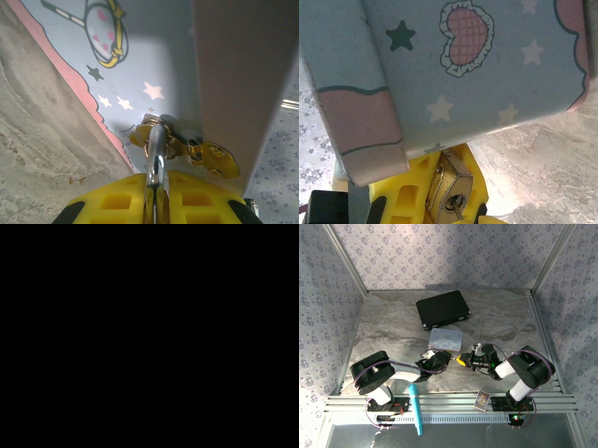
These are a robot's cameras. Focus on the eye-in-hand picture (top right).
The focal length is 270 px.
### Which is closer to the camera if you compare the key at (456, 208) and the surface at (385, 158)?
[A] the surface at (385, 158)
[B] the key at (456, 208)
A

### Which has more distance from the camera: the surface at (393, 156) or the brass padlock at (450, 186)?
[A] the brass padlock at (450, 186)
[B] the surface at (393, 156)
A

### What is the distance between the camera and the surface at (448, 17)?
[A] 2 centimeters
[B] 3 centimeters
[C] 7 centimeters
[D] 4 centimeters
C

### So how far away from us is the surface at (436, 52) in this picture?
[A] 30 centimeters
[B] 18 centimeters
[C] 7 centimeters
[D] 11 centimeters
C

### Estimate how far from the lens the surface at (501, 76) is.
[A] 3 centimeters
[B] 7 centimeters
B

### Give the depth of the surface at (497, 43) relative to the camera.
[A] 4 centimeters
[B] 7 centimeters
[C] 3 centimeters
B

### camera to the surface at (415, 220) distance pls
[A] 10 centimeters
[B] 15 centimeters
A

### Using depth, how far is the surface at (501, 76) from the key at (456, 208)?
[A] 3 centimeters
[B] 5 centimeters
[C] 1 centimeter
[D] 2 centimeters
B

